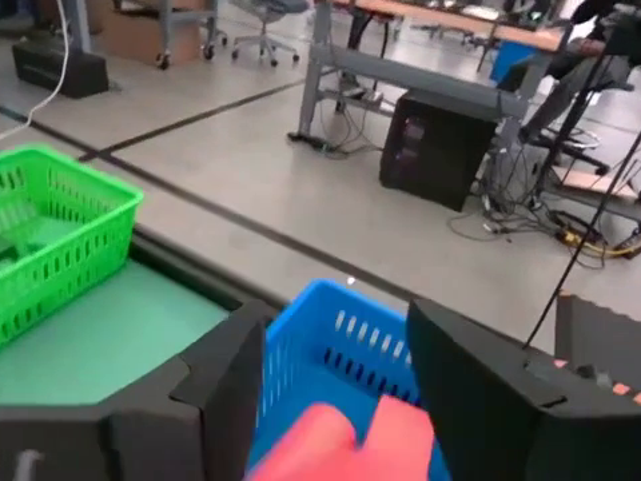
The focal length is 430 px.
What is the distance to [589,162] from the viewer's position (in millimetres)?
2832

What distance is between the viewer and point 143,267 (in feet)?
0.96

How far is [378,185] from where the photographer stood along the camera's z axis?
2428mm

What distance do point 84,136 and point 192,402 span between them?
2569 mm

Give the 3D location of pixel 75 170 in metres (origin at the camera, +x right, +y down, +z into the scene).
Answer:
(-0.173, -0.049, 0.295)

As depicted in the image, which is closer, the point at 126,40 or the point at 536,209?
the point at 536,209

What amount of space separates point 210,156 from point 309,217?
27.97 inches

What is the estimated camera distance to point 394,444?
184 millimetres

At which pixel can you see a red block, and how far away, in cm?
[325, 434], 18.6 cm

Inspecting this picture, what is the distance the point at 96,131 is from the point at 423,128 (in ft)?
5.77

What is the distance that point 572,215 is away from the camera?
8.137 feet

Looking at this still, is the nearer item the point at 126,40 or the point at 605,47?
the point at 605,47

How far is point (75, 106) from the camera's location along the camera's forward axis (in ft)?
8.25

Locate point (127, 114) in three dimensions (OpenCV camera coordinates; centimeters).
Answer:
(-117.5, -76.6, 256.6)

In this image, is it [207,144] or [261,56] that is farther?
[261,56]

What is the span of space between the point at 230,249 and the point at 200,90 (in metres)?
1.87

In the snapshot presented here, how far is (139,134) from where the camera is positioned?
7.816ft

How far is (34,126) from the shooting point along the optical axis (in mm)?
2235
